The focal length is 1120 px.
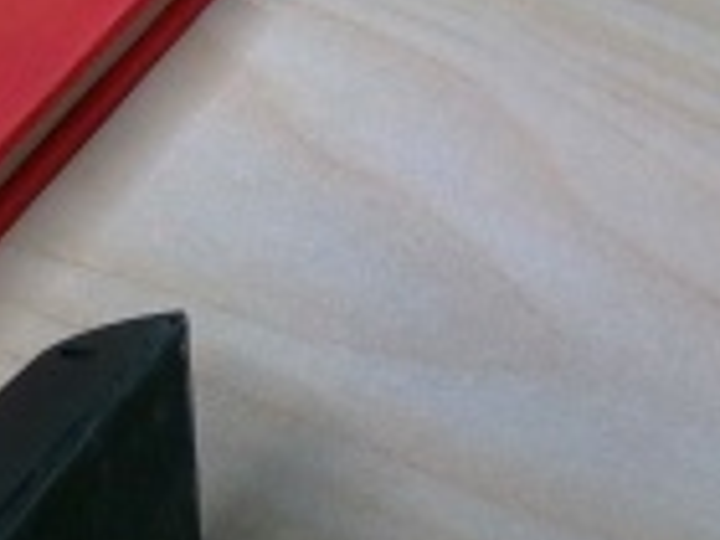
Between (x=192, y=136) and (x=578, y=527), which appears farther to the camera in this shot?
(x=192, y=136)

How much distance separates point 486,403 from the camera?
0.357 feet

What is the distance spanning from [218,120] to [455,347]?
0.04m

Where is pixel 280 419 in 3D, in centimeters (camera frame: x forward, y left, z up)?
(11.0, 0.7, -1.5)

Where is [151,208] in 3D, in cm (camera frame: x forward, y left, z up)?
(12.5, 2.2, 0.7)

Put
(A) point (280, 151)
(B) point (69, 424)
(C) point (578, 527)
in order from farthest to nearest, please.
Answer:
(A) point (280, 151) → (C) point (578, 527) → (B) point (69, 424)

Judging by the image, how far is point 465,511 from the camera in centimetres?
10.4

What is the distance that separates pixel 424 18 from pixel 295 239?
0.03 m

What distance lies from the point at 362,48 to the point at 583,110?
27 mm

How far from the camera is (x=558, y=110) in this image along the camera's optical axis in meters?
0.13

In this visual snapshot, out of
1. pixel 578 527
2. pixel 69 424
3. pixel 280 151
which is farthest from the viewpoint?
pixel 280 151

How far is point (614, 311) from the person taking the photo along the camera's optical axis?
0.370ft

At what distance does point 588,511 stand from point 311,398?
29 mm

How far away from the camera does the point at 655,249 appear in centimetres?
11.6

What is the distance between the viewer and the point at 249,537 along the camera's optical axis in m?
0.10

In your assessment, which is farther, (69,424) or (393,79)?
(393,79)

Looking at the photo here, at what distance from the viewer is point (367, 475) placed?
0.11m

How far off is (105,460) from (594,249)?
2.40 inches

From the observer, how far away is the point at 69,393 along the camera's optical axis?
0.253 feet

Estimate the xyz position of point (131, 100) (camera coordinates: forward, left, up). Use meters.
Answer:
(0.133, 0.026, 0.019)

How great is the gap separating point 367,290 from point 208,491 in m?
0.03

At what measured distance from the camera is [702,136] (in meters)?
0.12
